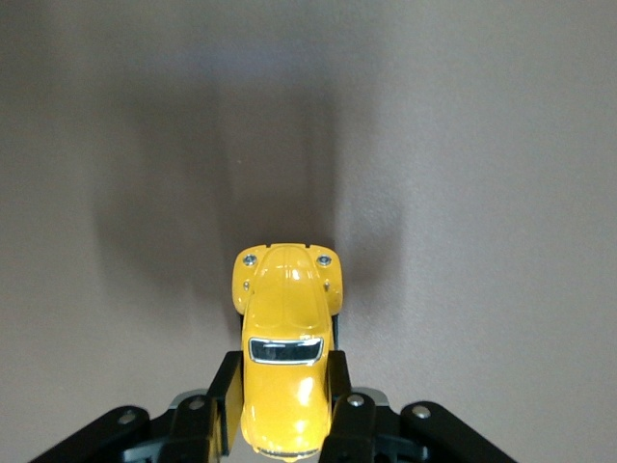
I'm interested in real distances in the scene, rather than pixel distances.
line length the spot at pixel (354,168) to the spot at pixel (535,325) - 111 millimeters
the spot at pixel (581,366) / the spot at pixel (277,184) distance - 166 millimeters
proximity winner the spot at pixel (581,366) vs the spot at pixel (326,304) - the spot at pixel (326,304)
